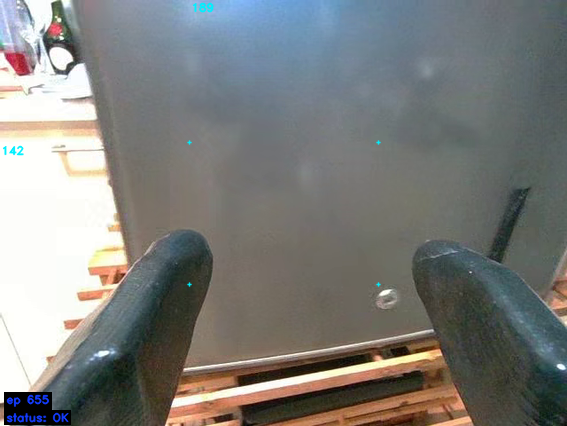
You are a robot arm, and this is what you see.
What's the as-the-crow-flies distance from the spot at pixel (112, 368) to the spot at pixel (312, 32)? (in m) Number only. 0.198
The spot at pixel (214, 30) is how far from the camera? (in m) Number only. 0.195
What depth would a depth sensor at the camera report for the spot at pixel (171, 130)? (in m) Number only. 0.215
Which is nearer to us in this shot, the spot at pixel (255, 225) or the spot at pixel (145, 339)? spot at pixel (145, 339)
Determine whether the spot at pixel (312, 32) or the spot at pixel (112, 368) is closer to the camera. spot at pixel (112, 368)
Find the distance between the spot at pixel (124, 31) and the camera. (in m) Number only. 0.191
